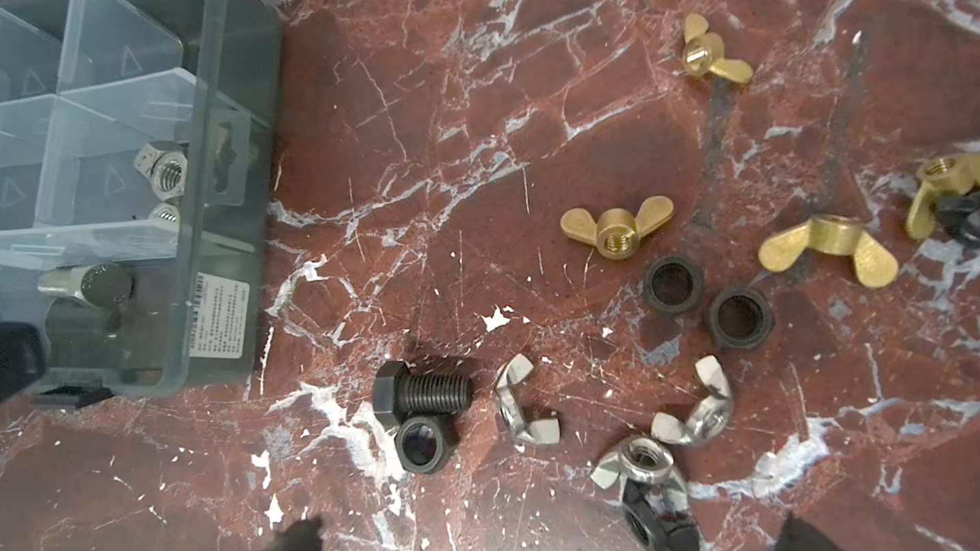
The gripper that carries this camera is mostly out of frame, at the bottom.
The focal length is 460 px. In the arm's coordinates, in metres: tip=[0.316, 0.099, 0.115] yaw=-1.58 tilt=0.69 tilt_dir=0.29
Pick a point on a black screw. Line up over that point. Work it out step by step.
Black screw: pixel (421, 395)
Going straight down, the gripper lands at: (597, 457)
Error right in the image ≈ -0.074 m
Error up in the image ≈ 0.023 m
Image right, in the arm's axes = (cos(yaw), sin(yaw)) = (cos(-1.58), sin(-1.58)) = (-0.009, -1.000)
Image up, in the arm's axes = (-sin(yaw), cos(yaw)) = (1.000, -0.009)
Move = error right × image right + error up × image up = -0.074 × (-0.009, -1.000) + 0.023 × (1.000, -0.009) = (0.024, 0.074) m
Target = tip + move = (0.316, 0.099) + (0.024, 0.074) = (0.340, 0.173) m
Distance to move = √(0.024² + 0.074²) = 0.078 m
Lined up before the move (within 0.02 m)? 0.078 ≥ 0.02, so no
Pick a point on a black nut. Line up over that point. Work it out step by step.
Black nut: pixel (657, 522)
Going straight down, the gripper lands at: (597, 457)
Error right in the image ≈ 0.023 m
Error up in the image ≈ -0.020 m
Image right, in the arm's axes = (cos(yaw), sin(yaw)) = (cos(-1.58), sin(-1.58)) = (-0.009, -1.000)
Image up, in the arm's axes = (-sin(yaw), cos(yaw)) = (1.000, -0.009)
Move = error right × image right + error up × image up = 0.023 × (-0.009, -1.000) + (-0.020) × (1.000, -0.009) = (-0.020, -0.023) m
Target = tip + move = (0.316, 0.099) + (-0.020, -0.023) = (0.296, 0.076) m
Distance to move = √((-0.020)² + (-0.023)²) = 0.030 m
Lined up before the move (within 0.02 m)? 0.030 ≥ 0.02, so no
